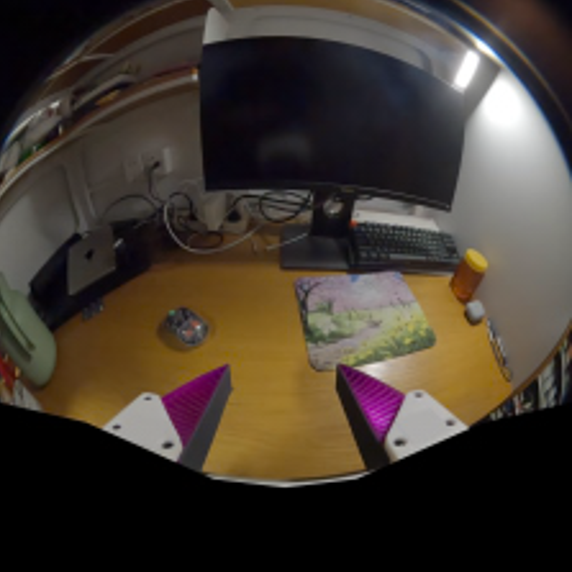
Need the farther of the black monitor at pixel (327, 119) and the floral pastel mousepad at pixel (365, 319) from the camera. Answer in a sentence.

The floral pastel mousepad, it's more distant.

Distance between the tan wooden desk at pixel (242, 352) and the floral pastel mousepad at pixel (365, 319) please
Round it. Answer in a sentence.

That's roughly 9 inches.

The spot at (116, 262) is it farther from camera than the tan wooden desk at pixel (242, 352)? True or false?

True

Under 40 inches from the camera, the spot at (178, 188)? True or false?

True

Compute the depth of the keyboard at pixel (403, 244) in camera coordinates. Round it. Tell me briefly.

20 inches or so.

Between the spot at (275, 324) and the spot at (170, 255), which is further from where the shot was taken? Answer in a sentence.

The spot at (170, 255) is further away.

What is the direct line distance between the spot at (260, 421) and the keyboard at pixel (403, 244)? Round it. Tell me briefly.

Roughly 20 inches.

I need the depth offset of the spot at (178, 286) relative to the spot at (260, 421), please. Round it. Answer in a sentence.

The spot at (178, 286) is 7 inches farther back.

